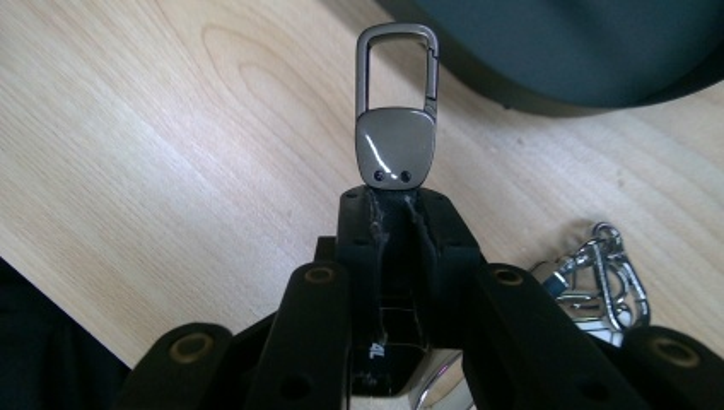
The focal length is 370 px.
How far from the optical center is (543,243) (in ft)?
0.527

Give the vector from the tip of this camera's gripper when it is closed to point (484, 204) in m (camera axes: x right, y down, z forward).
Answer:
(0.044, -0.007, 0.047)

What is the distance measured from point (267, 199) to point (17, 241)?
11.5 centimetres

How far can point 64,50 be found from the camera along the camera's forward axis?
15.6 centimetres

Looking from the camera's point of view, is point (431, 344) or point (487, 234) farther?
point (487, 234)

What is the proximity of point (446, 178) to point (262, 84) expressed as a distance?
3.44 inches

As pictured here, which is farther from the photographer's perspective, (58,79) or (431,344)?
(58,79)

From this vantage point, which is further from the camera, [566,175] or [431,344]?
[566,175]

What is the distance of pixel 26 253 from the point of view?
166 millimetres

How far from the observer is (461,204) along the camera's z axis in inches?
6.28

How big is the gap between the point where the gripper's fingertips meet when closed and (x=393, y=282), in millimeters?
24

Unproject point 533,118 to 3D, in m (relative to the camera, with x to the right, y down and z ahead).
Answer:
(0.072, -0.036, 0.155)

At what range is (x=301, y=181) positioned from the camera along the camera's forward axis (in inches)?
6.30

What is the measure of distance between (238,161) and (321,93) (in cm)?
4.6

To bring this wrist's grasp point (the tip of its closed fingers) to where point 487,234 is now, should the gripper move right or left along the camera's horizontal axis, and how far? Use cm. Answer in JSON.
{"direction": "right", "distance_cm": 4.6}

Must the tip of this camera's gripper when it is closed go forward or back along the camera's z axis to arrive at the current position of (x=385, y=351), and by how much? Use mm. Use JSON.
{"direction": "back", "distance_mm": 29}

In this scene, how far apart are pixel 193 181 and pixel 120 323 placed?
0.245 ft

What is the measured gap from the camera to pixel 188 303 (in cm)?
16.7

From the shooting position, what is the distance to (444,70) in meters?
0.154

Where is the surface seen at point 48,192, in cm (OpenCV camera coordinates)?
(-13.8, -0.6, 16.3)

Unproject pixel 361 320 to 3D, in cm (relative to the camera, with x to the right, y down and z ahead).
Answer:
(0.0, 2.5, 8.0)

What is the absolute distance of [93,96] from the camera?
158mm

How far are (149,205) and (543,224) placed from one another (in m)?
0.172

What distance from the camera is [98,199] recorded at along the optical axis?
16.3cm

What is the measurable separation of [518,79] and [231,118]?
0.397 feet
